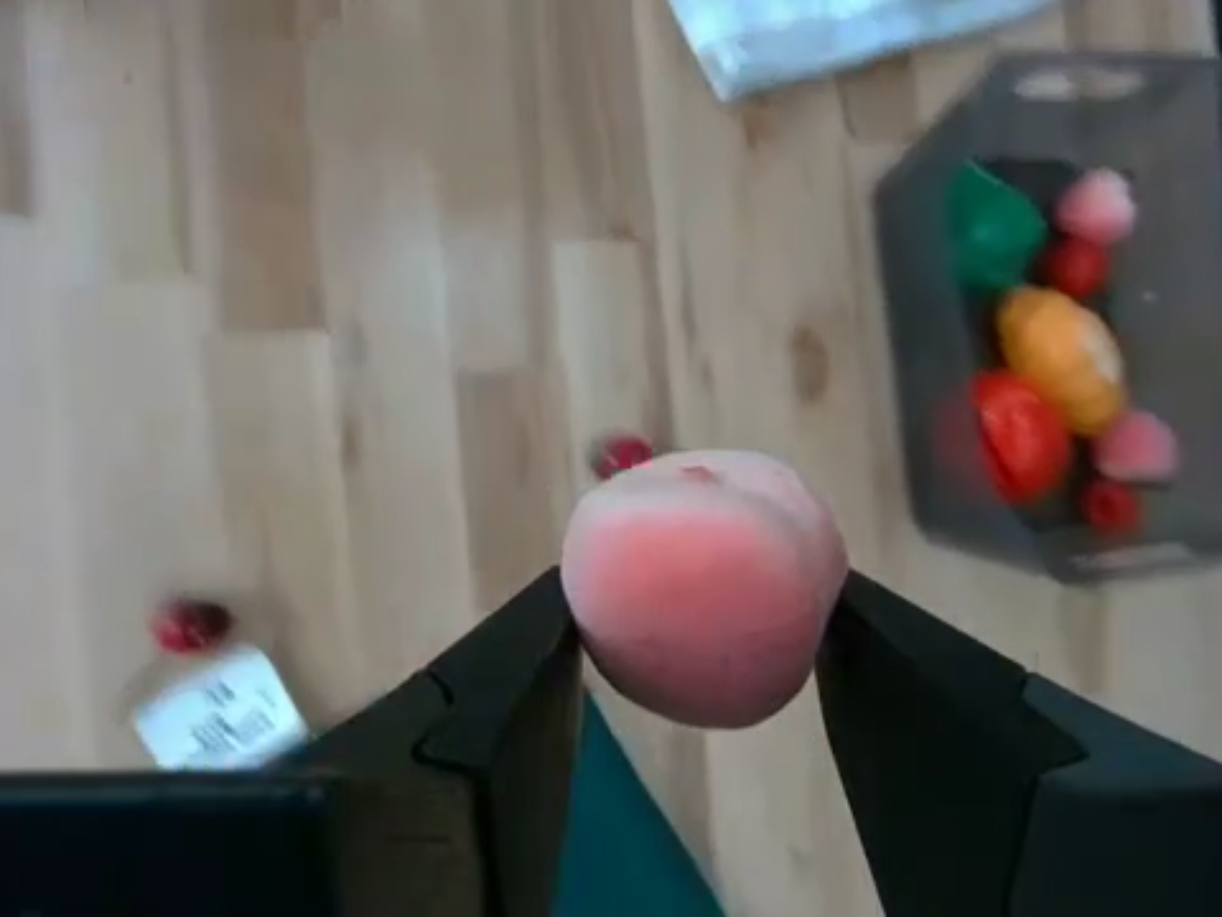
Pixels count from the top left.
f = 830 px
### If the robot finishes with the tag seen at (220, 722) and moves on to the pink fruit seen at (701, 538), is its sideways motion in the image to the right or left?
right

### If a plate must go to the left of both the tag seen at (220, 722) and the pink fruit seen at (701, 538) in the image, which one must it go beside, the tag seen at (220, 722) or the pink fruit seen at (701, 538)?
the tag

